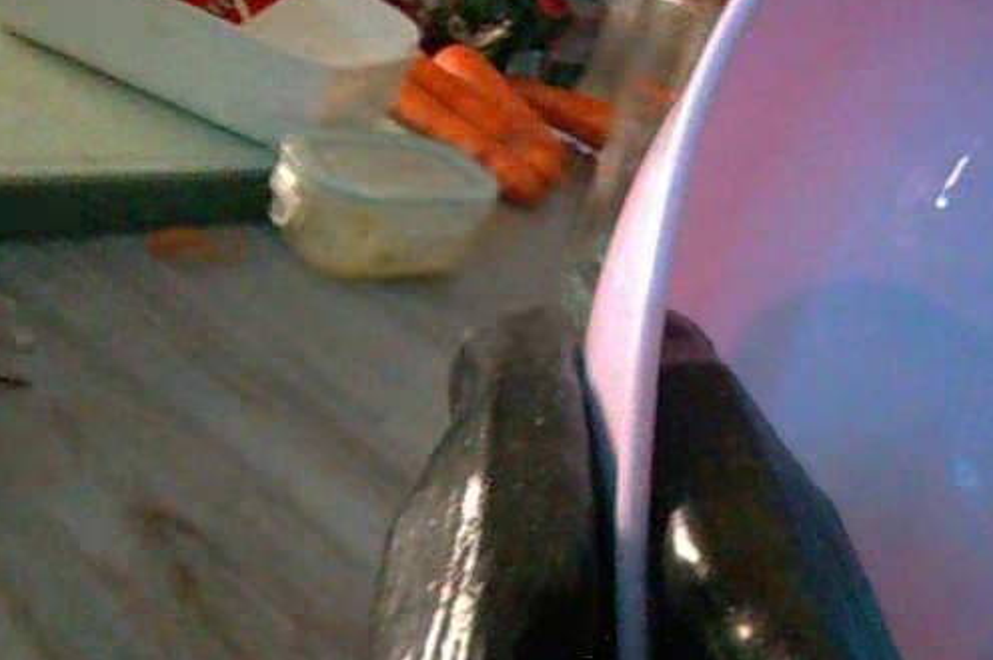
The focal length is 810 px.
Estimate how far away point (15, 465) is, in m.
0.199
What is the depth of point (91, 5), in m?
0.352
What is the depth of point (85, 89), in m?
0.345
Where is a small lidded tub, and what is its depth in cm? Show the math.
Location: (381, 203)
Endpoints: (271, 205), (495, 205)
Size in pixels = 495 - 271 = 224 px
True size: about 9.0 cm
Depth = focal length * true size / size in pixels = 810 * 9.0 / 224 = 32.5 cm
